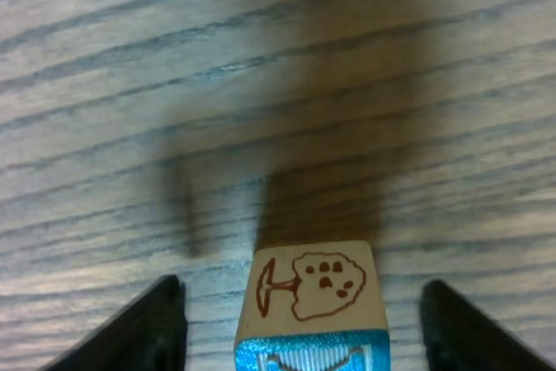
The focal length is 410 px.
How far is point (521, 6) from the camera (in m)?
0.086
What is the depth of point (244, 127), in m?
0.095
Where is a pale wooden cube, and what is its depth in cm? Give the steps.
Pixel: (312, 324)
Endpoints: (243, 310), (383, 310)
Apparent size = 383 - 243 = 140 px
Real size ≈ 3.0 cm
Distance from the camera = focal length * real size / apparent size = 410 * 3.0 / 140 = 8.8 cm
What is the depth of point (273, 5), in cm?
8.6
